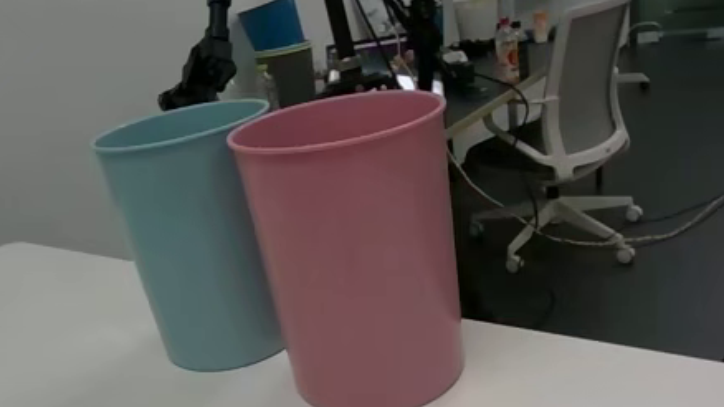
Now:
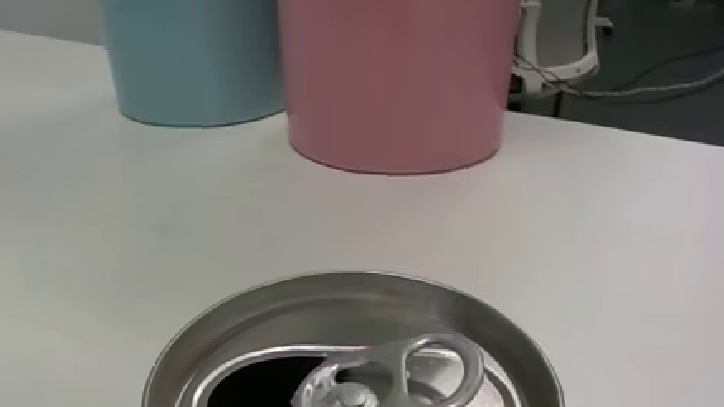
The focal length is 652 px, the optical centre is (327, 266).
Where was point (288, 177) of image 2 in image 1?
out of view
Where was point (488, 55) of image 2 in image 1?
[428, 323]
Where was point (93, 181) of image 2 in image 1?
out of view
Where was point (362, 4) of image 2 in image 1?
[324, 308]
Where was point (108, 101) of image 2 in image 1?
[157, 341]
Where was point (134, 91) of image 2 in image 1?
[175, 345]
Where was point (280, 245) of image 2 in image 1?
out of view
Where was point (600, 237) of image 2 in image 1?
out of view
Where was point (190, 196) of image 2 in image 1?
out of view
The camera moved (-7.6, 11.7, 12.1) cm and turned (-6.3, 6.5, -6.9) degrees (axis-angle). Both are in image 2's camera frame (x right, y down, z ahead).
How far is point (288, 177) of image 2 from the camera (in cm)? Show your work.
In image 1: out of view, so can't triangulate
Depth by eye ≈ 39.9 cm
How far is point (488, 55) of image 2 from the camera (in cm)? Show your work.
In image 1: (428, 323)
Lens distortion: small
With the camera's turn undone = (428, 323) rotated by (6.3, -6.5, 6.9) degrees = (350, 258)
Shift in y = 258 − 55 = 203 px
Pixels from centre = 258 − 266 = -8 px
Depth = (focal length × move down − pixels from centre × move ahead) / shift = (652 × 11.7 − (-8) × 12.1) / 203 = (7628.4 − (-96.8)) / 203 = 7725.2 / 203 = 38.1 cm
